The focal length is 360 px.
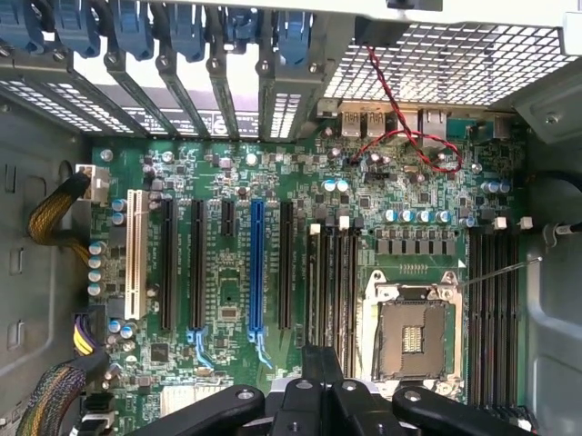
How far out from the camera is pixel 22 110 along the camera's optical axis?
185 mm

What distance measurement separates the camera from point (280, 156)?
26.0cm

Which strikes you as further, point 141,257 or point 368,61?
point 141,257

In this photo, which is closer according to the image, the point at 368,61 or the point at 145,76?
the point at 145,76

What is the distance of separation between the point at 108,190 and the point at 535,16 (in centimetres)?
24.8

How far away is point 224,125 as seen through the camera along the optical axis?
0.22 meters

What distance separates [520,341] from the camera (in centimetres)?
27.0

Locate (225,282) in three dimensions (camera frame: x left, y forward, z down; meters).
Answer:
(0.046, 0.255, 0.043)

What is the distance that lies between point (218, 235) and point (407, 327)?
15.5cm

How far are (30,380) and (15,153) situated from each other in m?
0.12

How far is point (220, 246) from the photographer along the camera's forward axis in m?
0.26

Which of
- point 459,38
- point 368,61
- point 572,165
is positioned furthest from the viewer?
point 572,165

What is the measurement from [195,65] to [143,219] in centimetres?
12.6

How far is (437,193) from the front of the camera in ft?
0.88

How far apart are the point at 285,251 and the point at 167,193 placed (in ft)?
0.30

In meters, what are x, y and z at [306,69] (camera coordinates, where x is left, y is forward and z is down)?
(-0.007, 0.149, -0.064)

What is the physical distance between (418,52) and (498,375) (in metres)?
0.24

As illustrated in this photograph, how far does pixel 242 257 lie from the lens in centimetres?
25.6

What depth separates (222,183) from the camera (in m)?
0.26

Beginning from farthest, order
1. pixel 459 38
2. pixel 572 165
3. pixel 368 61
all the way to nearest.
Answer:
pixel 572 165, pixel 368 61, pixel 459 38

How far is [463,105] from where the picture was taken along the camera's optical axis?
23.4cm

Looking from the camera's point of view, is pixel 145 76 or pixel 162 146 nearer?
pixel 145 76

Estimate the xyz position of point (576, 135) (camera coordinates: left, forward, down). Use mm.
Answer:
(-165, 204, -50)
